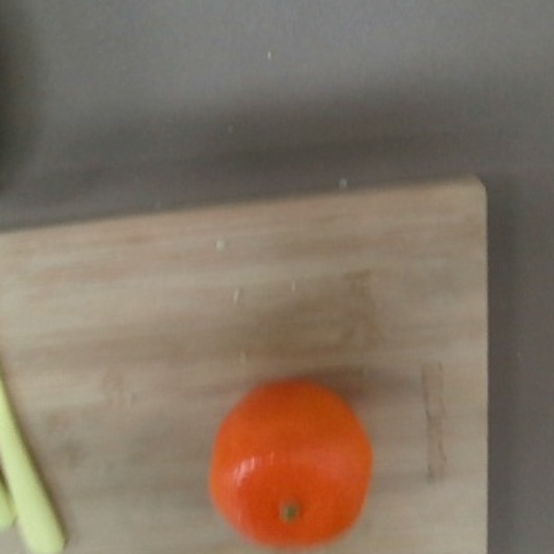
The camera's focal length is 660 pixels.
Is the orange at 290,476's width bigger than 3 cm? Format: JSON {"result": true}
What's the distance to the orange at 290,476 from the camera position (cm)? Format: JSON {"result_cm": 27.1}
